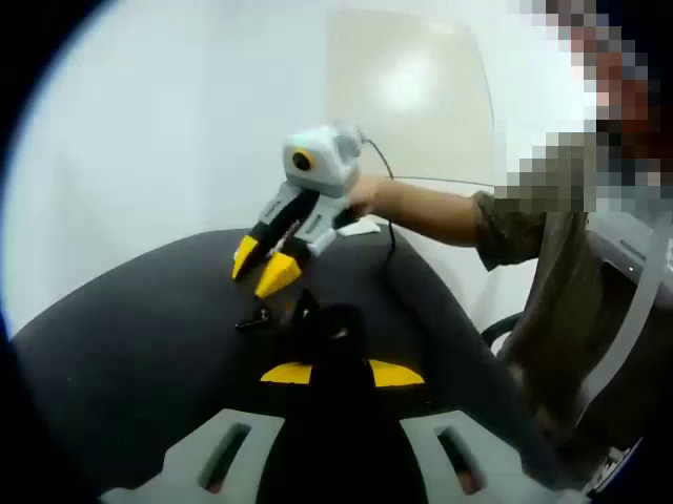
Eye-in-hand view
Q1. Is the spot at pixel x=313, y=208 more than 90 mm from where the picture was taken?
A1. Yep

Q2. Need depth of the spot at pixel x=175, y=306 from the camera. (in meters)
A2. 0.186 m

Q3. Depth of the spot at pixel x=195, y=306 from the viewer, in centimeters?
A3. 19.0 cm

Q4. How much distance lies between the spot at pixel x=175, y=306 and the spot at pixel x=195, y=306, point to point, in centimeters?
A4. 2.9 cm

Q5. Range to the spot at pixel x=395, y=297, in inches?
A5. 8.3 in

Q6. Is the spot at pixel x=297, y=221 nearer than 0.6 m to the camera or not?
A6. Yep

